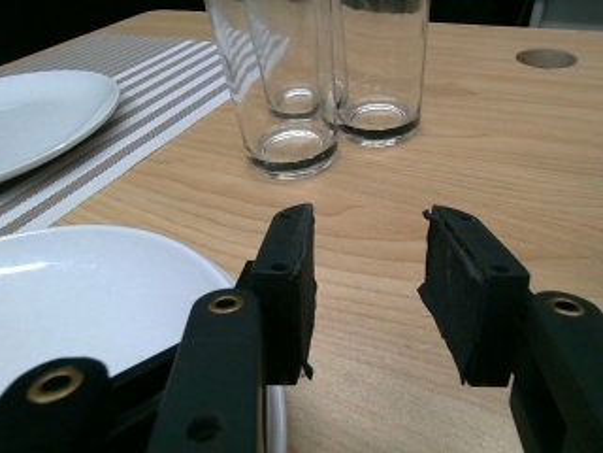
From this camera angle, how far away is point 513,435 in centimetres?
12.1

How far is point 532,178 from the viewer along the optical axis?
0.703ft

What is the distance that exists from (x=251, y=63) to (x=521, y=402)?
0.182 metres

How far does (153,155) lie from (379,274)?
18.5 centimetres

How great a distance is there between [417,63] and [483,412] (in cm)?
18.9

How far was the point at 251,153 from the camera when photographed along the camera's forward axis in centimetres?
24.3

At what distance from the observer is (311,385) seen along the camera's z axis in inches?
5.68

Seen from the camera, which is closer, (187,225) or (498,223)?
(498,223)

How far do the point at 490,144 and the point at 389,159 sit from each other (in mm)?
65

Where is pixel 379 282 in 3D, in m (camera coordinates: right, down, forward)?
(0.034, 0.024, 0.175)

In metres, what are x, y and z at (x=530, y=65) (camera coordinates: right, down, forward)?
(0.194, -0.137, 0.329)

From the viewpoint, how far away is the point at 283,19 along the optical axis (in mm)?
184

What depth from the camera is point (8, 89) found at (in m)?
0.386

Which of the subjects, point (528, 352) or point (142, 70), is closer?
point (528, 352)

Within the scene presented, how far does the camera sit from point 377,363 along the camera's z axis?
0.482 feet

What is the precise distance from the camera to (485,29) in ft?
1.348

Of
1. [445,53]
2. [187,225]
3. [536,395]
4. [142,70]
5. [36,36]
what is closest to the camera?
[536,395]
